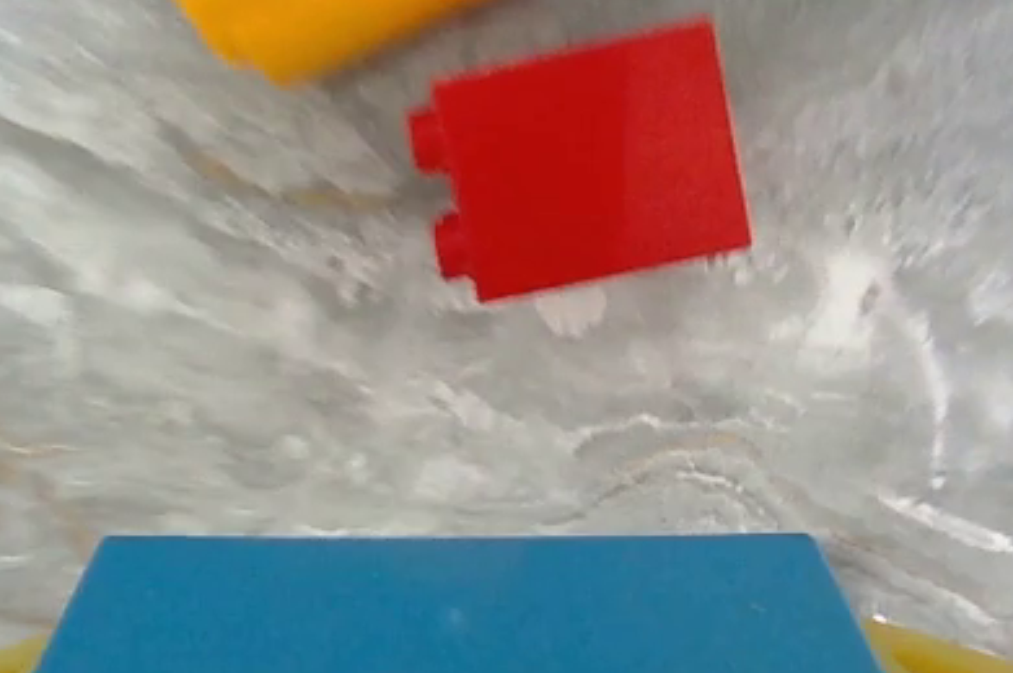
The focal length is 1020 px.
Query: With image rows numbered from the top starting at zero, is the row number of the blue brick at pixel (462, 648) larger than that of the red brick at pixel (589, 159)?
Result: yes
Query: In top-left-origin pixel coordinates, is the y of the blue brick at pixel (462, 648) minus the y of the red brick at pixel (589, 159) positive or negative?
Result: positive
